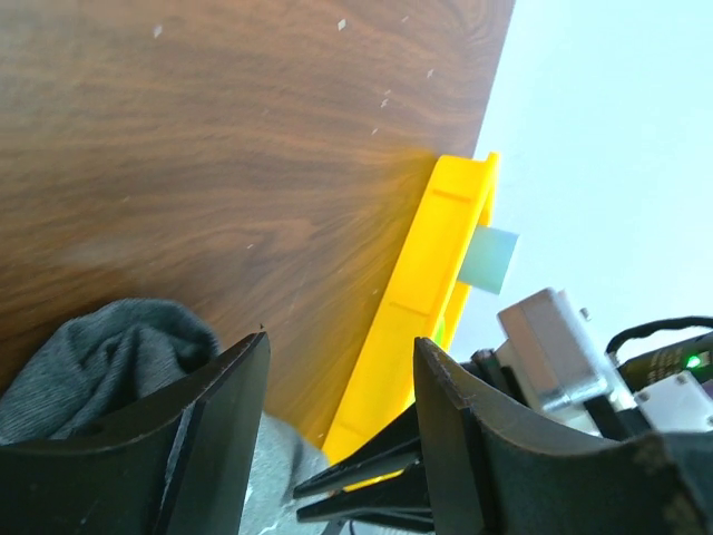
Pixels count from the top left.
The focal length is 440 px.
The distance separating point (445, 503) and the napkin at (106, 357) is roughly 11 centimeters.
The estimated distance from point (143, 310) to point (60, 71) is 7 centimeters.
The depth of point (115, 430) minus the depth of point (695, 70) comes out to -52 centimeters.
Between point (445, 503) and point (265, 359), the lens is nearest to point (445, 503).
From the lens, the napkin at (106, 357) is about 13 centimeters away.
